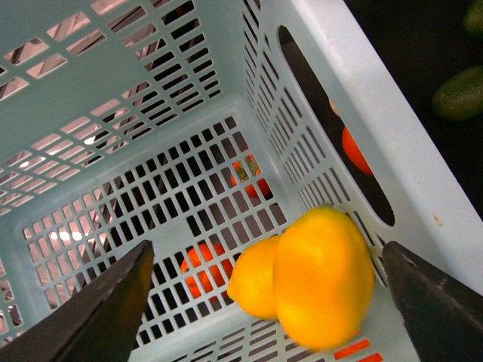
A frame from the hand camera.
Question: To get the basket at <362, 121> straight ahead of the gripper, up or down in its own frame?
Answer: up

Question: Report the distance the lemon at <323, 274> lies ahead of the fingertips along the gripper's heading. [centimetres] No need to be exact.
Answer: 5

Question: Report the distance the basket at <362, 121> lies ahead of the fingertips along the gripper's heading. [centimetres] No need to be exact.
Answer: 3

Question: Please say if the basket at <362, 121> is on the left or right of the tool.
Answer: right

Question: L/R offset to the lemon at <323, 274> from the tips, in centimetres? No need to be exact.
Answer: 4 to the right

